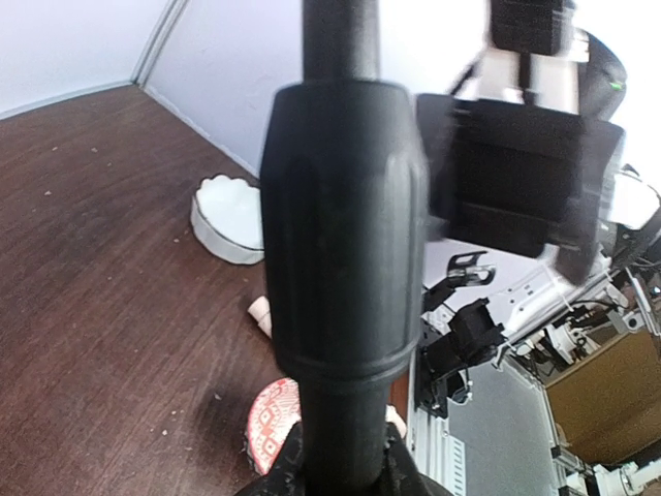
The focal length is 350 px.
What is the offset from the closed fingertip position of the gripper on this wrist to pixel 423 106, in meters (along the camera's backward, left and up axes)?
(-0.033, -0.032, 0.113)

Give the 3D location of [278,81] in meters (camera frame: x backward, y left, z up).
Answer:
(-0.572, 0.112, 0.323)

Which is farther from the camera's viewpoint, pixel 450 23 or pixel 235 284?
pixel 450 23

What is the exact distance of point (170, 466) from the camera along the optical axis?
0.749ft

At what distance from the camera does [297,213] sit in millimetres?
45

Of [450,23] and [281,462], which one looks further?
[450,23]

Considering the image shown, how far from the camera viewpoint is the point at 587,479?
26.34 inches

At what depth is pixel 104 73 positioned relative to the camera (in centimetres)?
47.5

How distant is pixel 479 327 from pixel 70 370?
50.1 centimetres

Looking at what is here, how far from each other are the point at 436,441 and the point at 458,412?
9.9cm

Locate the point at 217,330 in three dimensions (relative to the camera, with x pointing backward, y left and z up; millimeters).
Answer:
(-353, 131, -77)

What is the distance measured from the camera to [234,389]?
320 millimetres

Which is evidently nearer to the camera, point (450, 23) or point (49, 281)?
point (49, 281)

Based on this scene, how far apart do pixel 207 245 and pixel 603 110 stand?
421 millimetres

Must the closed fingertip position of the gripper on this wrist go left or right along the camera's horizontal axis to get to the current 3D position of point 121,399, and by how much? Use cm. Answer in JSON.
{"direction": "left", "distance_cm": 18.5}

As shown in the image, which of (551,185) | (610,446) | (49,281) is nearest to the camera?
(551,185)

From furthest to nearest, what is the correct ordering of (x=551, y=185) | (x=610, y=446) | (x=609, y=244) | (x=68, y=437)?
1. (x=610, y=446)
2. (x=609, y=244)
3. (x=68, y=437)
4. (x=551, y=185)

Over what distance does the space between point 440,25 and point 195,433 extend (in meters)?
0.655

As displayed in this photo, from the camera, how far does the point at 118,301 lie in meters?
0.292

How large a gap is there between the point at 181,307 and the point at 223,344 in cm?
6.0

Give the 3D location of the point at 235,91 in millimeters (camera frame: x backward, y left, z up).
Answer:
(-590, 197, 318)

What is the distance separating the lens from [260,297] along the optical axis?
0.390 meters

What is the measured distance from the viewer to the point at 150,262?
34.6 cm

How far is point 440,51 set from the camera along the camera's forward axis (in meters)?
0.501

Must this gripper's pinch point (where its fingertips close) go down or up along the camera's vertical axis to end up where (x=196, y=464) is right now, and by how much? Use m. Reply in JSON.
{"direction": "down", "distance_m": 0.122}

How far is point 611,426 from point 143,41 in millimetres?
3444

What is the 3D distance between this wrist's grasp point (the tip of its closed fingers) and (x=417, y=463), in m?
0.387
